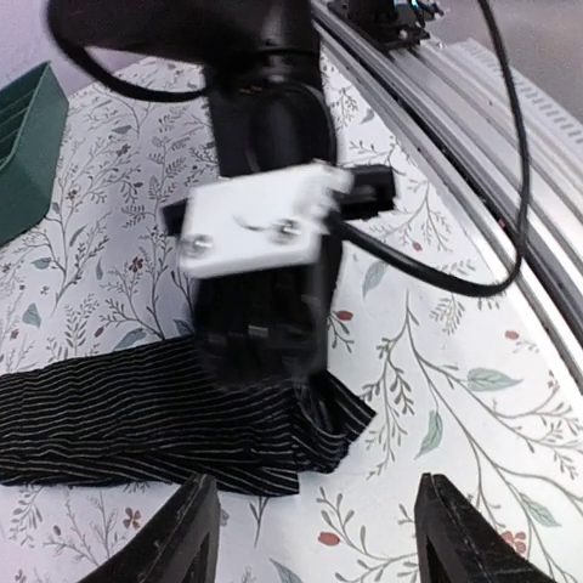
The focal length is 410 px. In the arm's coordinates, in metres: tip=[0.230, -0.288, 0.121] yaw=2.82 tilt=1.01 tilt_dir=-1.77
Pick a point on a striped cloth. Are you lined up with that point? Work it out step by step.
Striped cloth: pixel (139, 413)
Going straight down, the gripper lands at: (363, 504)
Offset right in the image ≈ -0.131 m
Offset up in the image ≈ 0.048 m
Image right, in the arm's axes = (cos(yaw), sin(yaw)) = (cos(2.82), sin(2.82)) = (-0.949, 0.316)
Image up, in the arm's axes = (-sin(yaw), cos(yaw)) = (-0.316, -0.949)
Move = offset right × image right + offset up × image up = -0.131 × (-0.949, 0.316) + 0.048 × (-0.316, -0.949) = (0.109, -0.087) m
Goal = tip + move = (0.230, -0.288) + (0.109, -0.087) = (0.339, -0.375) m
Length of the move = √(0.109² + (-0.087)²) = 0.139 m
Lined up (within 0.02 m)? 0.139 ≥ 0.02, so no
